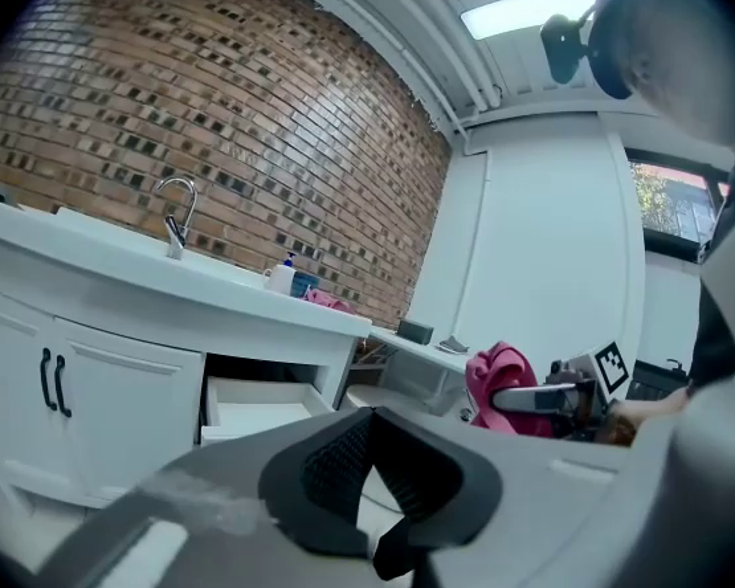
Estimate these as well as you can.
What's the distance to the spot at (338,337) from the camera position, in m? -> 0.483 m
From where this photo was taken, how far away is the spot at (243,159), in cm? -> 62.1 cm
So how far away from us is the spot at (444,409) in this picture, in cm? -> 73.5 cm
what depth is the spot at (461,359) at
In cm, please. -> 73.5 cm
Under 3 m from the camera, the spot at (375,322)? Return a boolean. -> true
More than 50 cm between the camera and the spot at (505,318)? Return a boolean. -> true
